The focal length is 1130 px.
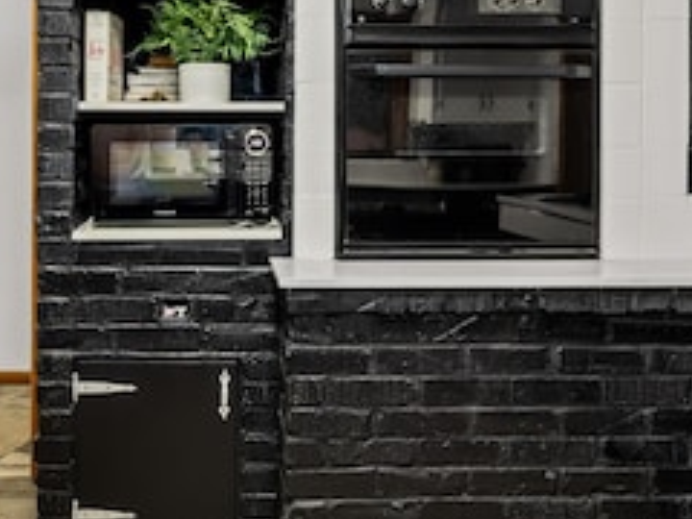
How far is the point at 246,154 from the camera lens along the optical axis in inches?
126

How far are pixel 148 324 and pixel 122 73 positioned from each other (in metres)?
0.76

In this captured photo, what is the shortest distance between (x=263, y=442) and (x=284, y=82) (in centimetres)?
100

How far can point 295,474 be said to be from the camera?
286cm

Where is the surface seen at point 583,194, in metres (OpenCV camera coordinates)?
(0.66, -0.19, 3.24)

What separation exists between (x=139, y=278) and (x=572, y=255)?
3.95ft

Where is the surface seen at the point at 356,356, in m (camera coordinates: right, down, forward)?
(0.02, 0.23, 2.84)

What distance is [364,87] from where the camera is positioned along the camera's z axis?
3.12 metres

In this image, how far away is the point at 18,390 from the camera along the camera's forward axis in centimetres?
515

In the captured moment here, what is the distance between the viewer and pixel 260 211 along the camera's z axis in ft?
10.6

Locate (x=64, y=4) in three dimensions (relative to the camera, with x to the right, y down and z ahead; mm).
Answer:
(-773, -700, 2985)

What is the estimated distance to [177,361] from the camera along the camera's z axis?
10.2 feet

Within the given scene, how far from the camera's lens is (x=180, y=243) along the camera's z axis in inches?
122

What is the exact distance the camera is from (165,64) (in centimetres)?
326

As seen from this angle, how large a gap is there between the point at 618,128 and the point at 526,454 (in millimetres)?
950

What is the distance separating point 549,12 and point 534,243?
2.12 feet

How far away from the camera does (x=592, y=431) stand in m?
2.91

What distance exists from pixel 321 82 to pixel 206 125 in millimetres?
365
